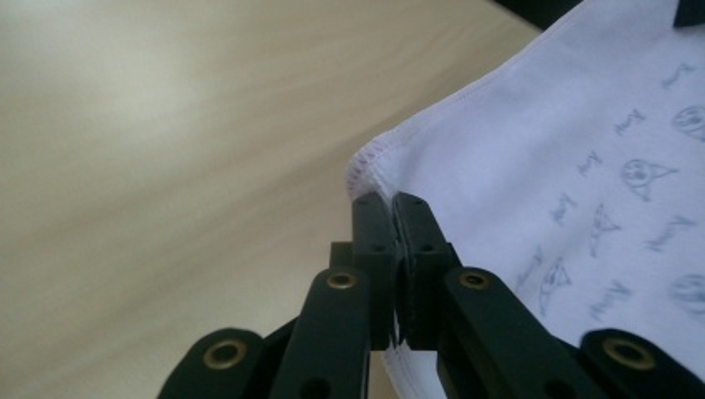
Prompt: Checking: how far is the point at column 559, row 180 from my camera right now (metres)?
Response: 0.202 m

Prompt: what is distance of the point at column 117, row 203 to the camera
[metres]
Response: 0.171 m

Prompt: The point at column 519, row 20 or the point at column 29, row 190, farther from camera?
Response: the point at column 519, row 20

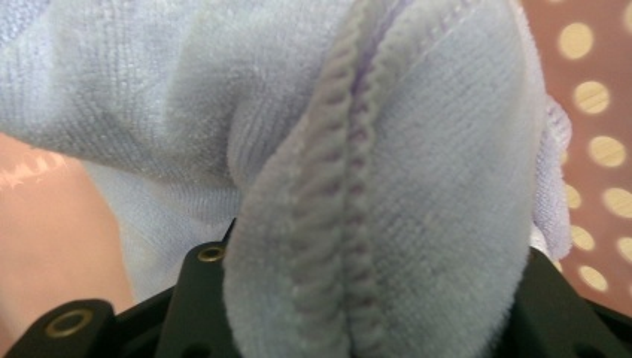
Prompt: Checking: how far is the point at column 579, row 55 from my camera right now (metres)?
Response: 0.146 m

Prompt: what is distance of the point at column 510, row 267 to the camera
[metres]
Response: 0.064 m

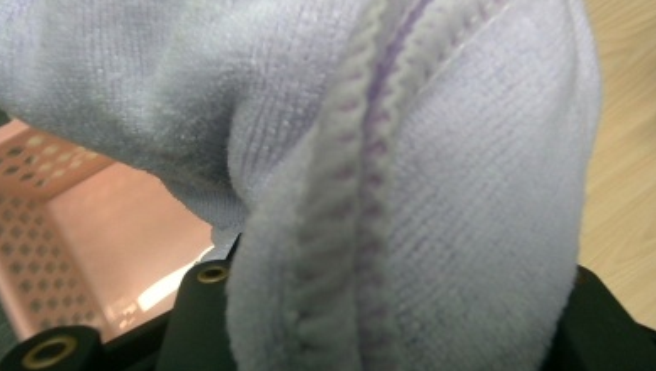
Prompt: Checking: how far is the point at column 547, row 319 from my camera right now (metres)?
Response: 0.062 m

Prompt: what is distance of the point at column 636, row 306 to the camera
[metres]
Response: 0.347 m

